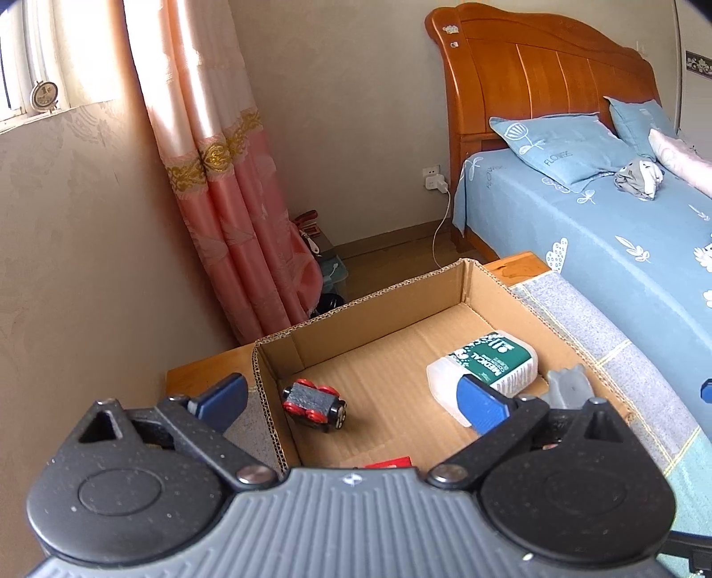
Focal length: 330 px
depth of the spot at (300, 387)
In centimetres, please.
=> Around 27.2 centimeters
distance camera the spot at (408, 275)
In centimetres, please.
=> Around 133.5 centimeters
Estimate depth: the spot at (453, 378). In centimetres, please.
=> Around 25.9 centimeters
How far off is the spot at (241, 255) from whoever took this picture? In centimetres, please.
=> Around 62.1 centimeters
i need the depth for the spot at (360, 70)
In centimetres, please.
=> Around 102.5 centimeters
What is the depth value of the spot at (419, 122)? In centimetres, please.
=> Around 120.4 centimeters
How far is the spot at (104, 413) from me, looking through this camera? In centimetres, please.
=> Around 7.9 centimeters
